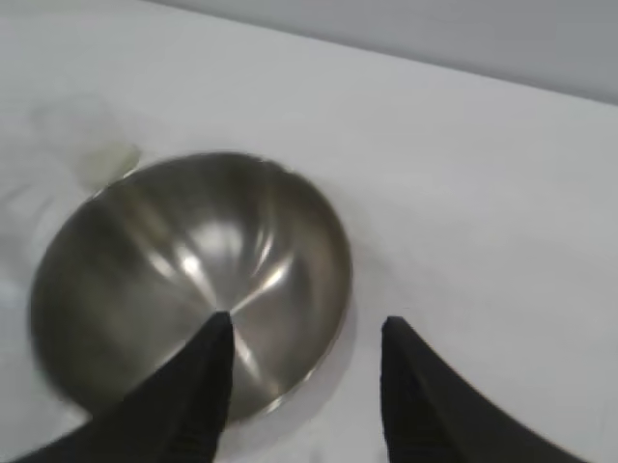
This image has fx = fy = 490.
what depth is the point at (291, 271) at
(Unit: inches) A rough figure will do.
15 in
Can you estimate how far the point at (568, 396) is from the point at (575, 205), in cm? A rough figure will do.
17 cm
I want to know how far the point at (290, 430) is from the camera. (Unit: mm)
333 mm
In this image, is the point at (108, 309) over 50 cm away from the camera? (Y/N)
N
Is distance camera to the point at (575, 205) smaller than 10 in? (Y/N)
N
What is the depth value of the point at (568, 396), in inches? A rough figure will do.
13 in
